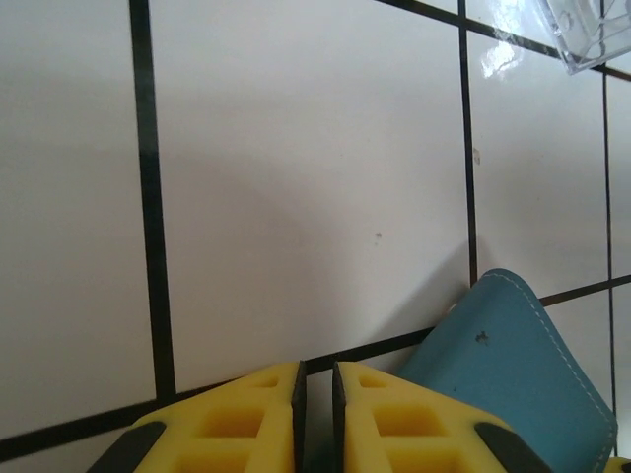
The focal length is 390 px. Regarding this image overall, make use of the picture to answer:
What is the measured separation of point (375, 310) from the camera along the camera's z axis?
109 mm

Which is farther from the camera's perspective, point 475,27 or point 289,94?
point 475,27

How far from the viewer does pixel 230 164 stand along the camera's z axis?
3.47 inches

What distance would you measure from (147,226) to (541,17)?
0.548ft

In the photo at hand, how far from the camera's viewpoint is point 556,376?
112 millimetres

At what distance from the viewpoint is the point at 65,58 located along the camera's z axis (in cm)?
7.2

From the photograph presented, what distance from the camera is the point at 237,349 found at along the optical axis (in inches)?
3.50

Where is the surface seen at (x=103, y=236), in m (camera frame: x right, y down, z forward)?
(-0.041, -0.001, 0.075)

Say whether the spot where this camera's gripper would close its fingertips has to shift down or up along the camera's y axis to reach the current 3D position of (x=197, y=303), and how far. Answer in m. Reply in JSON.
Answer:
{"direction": "up", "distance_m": 0.020}

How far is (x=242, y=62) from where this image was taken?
0.089 meters

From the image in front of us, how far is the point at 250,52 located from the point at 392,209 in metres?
0.056

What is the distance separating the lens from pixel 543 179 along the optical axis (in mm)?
153

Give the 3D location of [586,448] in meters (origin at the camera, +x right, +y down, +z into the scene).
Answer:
(0.081, 0.062, 0.115)

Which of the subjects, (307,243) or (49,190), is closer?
(49,190)

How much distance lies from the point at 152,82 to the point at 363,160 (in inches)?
2.18

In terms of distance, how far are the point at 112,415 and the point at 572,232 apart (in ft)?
0.585

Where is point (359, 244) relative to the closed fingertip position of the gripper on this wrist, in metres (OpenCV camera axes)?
(0.011, -0.033, 0.013)

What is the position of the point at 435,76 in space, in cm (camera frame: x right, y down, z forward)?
(3.8, -5.1, 12.2)

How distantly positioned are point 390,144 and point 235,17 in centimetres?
5.2

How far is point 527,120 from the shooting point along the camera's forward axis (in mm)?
148

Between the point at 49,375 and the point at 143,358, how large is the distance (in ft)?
0.052

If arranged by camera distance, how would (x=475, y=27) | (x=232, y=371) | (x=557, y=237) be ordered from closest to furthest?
1. (x=232, y=371)
2. (x=475, y=27)
3. (x=557, y=237)

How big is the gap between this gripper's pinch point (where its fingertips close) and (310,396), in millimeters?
8

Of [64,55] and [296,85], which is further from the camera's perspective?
[296,85]

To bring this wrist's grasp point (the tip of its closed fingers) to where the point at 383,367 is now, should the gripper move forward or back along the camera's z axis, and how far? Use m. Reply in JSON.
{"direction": "forward", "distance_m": 0.017}

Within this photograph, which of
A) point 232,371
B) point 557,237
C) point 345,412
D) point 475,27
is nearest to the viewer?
point 345,412

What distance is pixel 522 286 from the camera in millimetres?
113
